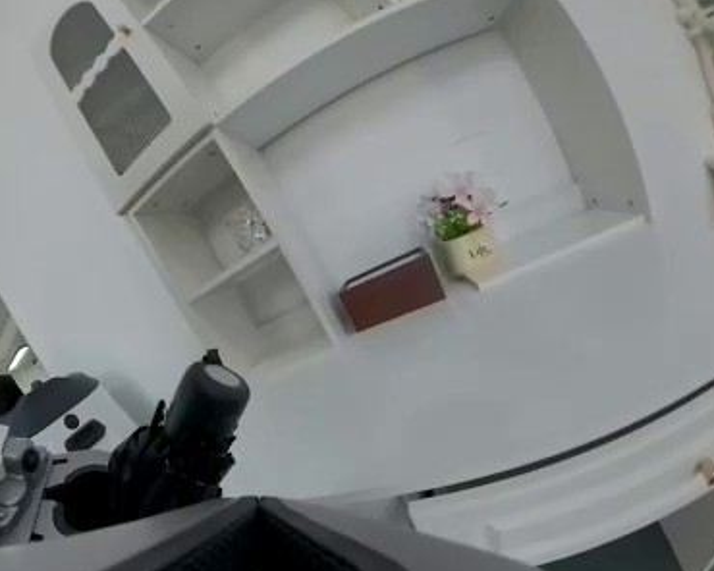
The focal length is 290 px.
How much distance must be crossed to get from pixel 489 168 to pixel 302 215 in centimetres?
47.5

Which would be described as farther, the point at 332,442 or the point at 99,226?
the point at 99,226

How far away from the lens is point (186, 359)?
87.3 cm

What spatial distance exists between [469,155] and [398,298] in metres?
0.404

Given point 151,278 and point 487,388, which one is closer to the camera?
point 487,388

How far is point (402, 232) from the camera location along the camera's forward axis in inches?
30.25

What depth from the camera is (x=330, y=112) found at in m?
0.719

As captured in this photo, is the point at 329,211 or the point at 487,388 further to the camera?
the point at 329,211

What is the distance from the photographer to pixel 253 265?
64.6 cm

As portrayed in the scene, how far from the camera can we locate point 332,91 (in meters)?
0.666

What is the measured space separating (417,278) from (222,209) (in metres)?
0.554

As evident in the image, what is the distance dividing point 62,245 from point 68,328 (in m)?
0.395

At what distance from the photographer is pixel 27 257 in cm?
82.0

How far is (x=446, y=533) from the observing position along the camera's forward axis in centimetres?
21.2

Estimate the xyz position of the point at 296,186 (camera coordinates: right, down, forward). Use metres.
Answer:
(-0.146, -0.261, 0.757)

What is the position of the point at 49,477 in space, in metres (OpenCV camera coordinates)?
(-0.207, 0.125, 0.097)

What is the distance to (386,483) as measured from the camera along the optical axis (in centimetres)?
23.0
